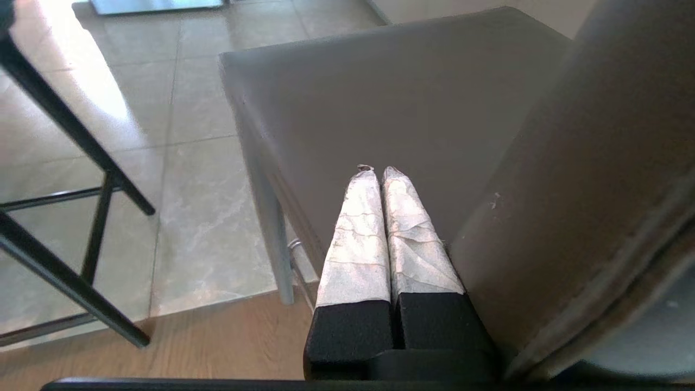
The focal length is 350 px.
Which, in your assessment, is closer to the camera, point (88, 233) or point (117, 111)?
point (88, 233)

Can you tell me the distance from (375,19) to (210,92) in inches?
39.81

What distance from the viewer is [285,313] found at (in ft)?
2.578

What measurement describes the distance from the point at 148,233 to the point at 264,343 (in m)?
0.441

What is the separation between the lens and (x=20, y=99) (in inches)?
50.85

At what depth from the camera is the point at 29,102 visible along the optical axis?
4.201 feet

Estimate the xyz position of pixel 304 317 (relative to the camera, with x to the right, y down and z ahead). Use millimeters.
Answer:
(-100, 259, 784)

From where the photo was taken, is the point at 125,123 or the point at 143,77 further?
the point at 143,77

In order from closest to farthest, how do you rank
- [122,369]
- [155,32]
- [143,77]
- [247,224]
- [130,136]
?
[122,369]
[247,224]
[130,136]
[143,77]
[155,32]

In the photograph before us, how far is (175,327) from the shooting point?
0.755m

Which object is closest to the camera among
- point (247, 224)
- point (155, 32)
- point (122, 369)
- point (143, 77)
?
point (122, 369)

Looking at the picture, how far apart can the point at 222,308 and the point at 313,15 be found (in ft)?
5.513

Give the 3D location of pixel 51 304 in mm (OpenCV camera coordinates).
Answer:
(-660, 229, 771)

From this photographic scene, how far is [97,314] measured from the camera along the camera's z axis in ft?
2.048

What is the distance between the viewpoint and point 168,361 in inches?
27.88

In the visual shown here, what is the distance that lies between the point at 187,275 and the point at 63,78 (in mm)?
1153

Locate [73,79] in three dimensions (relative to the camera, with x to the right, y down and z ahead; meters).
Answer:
(-1.109, -0.489, 1.398)

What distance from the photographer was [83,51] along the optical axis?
1.550 metres

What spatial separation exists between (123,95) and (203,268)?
91.0cm

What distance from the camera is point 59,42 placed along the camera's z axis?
5.246ft

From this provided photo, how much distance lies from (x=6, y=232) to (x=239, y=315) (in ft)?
1.414

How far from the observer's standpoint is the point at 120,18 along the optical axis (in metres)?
1.796

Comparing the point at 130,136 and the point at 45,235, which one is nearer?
the point at 45,235
